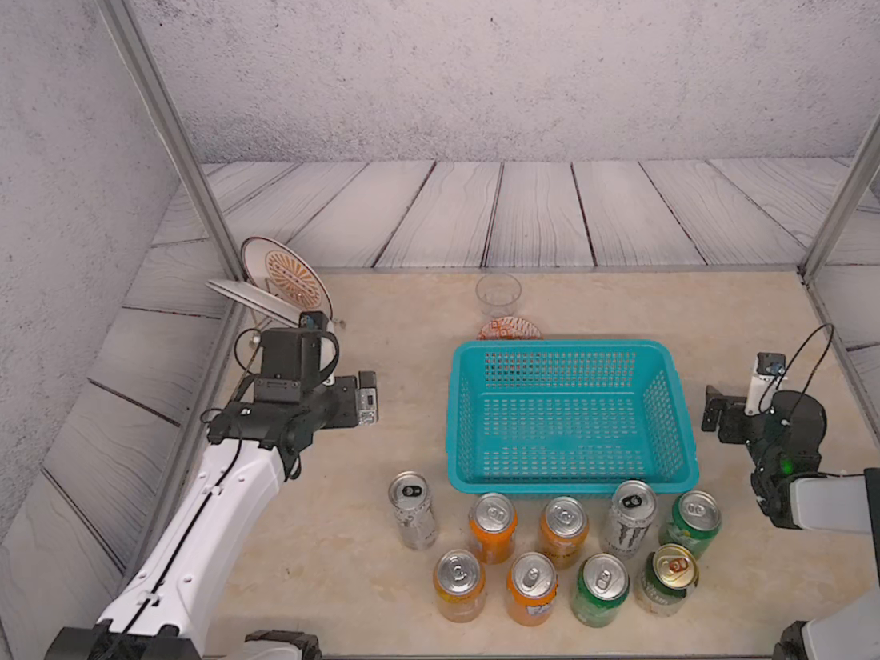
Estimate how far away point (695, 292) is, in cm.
120.3
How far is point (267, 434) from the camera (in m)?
0.558
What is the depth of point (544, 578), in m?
0.742
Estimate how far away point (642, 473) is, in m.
0.954
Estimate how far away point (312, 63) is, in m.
0.944
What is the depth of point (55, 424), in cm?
75.3
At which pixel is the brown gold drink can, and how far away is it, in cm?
(670, 573), 74.5 cm
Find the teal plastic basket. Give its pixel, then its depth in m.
(538, 418), 1.020 m
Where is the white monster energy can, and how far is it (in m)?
(630, 521), 0.759 m
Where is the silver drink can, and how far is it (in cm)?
(412, 498), 78.0 cm
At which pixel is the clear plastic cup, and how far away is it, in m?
(498, 294), 1.159 m
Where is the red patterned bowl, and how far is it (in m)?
(499, 328), 1.088 m
